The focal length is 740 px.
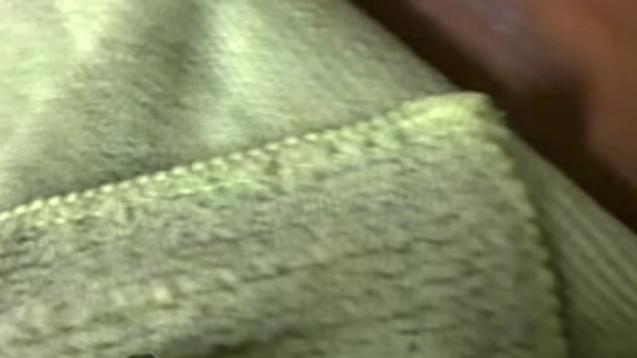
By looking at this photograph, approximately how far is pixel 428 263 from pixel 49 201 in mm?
62

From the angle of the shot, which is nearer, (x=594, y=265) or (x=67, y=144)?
(x=594, y=265)

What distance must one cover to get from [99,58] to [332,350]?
60 mm

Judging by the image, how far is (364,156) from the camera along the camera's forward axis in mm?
107

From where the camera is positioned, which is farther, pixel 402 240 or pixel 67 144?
pixel 67 144

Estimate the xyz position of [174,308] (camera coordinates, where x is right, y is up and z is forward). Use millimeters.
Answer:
(-20, -18, 108)

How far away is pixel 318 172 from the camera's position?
109 millimetres

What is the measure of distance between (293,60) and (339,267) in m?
0.032

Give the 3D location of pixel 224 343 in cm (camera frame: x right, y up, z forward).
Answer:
(-1.2, -2.3, 10.6)

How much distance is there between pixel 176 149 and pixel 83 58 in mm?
22

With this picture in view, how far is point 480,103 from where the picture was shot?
10.4 centimetres

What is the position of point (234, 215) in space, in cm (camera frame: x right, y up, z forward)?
(-1.2, -0.5, 11.0)

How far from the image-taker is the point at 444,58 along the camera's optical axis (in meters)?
0.115

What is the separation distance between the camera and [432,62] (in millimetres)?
116

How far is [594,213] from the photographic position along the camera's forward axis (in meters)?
0.097

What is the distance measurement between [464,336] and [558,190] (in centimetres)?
2.3

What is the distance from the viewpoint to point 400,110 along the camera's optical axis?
0.107 metres

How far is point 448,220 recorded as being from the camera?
0.101 m

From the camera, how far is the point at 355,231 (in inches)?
4.10

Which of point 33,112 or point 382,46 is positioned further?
point 33,112

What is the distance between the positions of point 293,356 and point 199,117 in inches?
1.58
